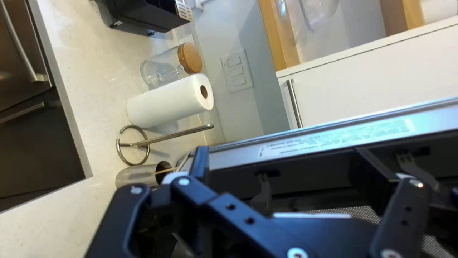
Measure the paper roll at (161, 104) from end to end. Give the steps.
Real span: about 29.9 cm
Edge pixels: (127, 115), (211, 89)
Apparent span = sqrt((211 - 127)^2 + (115 - 89)^2) = 88 px
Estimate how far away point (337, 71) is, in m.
0.772
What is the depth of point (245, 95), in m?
1.222
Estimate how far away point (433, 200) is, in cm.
11.2
